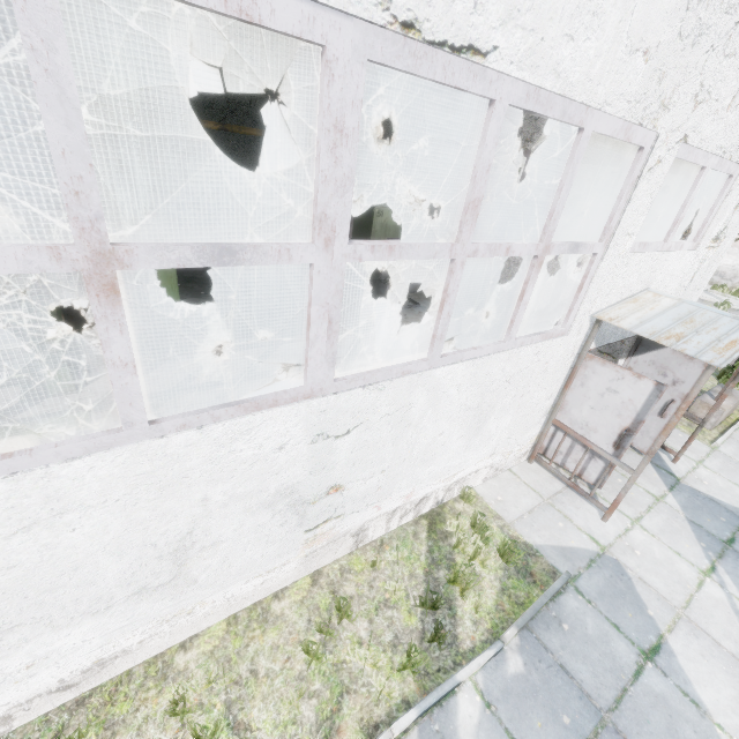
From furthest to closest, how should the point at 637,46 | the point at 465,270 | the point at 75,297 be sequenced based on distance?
the point at 465,270, the point at 75,297, the point at 637,46

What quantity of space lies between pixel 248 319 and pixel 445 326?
7.89m

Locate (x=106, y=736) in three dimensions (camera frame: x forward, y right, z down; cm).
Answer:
(318, -226, 315)

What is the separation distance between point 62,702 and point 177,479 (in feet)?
8.37

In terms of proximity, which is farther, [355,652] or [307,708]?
[355,652]

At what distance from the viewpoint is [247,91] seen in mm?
16719

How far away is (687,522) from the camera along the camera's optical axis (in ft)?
20.4

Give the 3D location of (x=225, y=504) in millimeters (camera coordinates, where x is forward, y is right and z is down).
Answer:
(3213, -1250, 1170)

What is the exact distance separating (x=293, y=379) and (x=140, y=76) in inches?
604

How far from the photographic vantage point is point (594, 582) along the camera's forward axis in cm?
503

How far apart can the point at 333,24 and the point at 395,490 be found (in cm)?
444

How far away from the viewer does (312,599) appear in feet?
14.3

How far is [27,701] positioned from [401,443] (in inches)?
155

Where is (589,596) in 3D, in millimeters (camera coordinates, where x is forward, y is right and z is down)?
(4852, 2888, 2979)

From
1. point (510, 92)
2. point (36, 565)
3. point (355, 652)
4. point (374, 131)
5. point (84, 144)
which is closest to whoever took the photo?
point (84, 144)

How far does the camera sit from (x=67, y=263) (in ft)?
6.04

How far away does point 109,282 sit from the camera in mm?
1975

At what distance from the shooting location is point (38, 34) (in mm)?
1445

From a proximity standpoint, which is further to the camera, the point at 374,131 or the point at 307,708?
the point at 374,131

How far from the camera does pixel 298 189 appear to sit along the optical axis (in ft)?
51.9

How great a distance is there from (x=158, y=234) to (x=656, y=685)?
10.4m

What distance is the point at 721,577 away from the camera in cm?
537

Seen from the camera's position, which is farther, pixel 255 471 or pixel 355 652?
pixel 355 652
